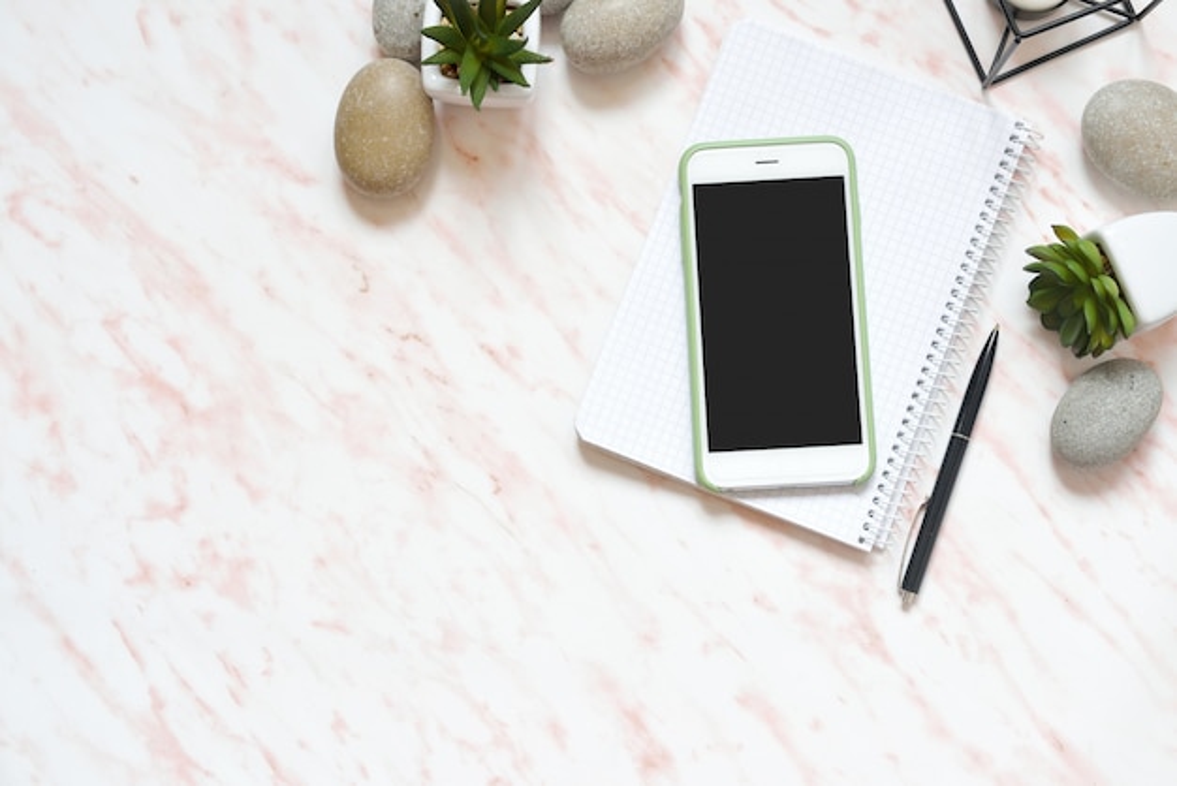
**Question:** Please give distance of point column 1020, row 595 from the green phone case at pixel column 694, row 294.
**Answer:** Looks like 8.0 inches.

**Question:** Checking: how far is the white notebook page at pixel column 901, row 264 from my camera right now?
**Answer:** Estimated at 37.6 inches.

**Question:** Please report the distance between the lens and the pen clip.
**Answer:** It's about 37.3 inches away.

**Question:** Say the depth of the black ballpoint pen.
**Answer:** 37.1 inches, roughly.

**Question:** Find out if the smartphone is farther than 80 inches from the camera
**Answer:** No.

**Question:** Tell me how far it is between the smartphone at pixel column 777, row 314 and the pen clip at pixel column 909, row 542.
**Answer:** Straight line: 4.8 inches.

